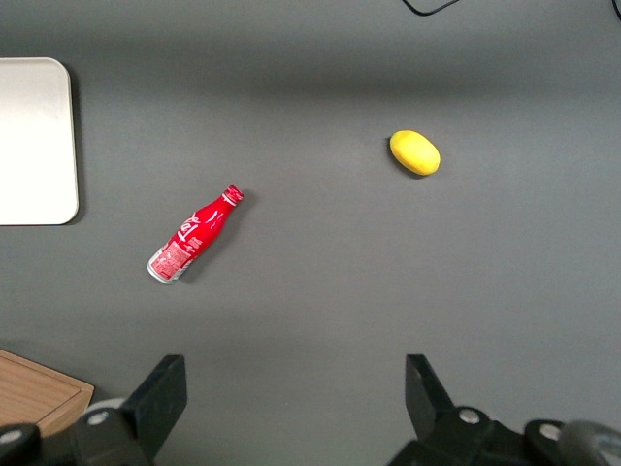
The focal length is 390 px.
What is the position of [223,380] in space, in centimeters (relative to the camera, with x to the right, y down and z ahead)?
(-15.0, 24.2, 62.4)

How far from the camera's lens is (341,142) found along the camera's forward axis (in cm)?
57.9

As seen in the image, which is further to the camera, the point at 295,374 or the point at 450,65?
the point at 295,374

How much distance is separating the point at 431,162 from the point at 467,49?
0.180 m

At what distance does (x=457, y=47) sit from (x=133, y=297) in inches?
24.32

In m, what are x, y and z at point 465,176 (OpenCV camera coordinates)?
(0.225, -0.082, 0.585)

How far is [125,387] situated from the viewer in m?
0.654

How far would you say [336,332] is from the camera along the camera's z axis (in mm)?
615

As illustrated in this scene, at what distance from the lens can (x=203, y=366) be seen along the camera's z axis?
0.620 metres

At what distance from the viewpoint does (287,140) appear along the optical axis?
57.9cm

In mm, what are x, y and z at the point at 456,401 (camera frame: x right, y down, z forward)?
(242, 297, 671)

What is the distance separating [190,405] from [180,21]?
607 mm

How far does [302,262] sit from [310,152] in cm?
16.9

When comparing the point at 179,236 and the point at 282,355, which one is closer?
the point at 179,236

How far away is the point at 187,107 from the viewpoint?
57.0 cm

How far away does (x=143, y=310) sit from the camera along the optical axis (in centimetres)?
60.6

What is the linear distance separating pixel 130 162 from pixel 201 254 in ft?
0.566

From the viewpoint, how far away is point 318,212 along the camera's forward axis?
59.0 cm

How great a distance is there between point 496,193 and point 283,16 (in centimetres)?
41.0

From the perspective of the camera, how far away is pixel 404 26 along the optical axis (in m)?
0.563

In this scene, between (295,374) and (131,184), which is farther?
(295,374)
